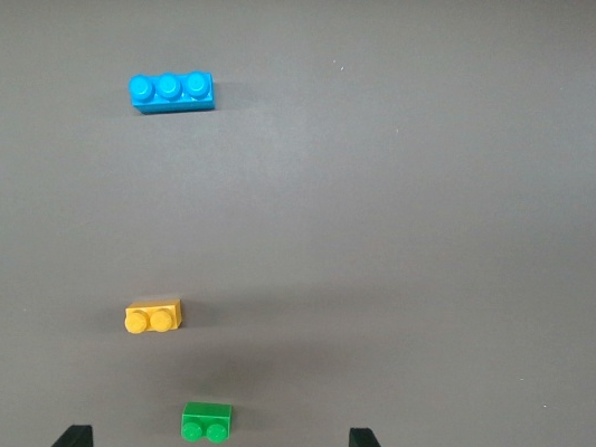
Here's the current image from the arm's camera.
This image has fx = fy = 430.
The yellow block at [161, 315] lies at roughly 0.534 meters from the camera.
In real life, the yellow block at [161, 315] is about 0.067 meters long.
